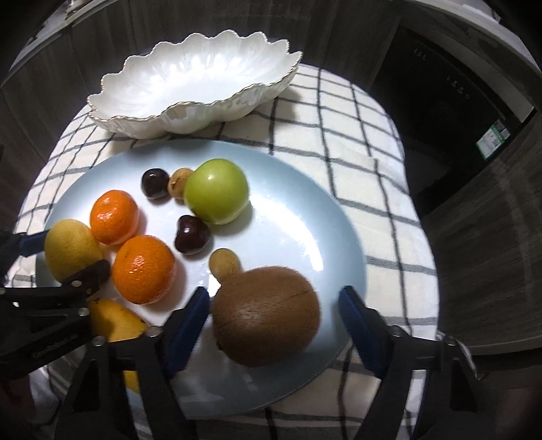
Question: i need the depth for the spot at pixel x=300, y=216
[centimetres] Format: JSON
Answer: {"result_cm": 17.0}

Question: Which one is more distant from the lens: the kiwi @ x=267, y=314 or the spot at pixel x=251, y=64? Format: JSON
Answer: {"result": "spot at pixel x=251, y=64"}

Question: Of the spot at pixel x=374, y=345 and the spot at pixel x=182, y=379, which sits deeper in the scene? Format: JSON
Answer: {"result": "spot at pixel x=182, y=379"}

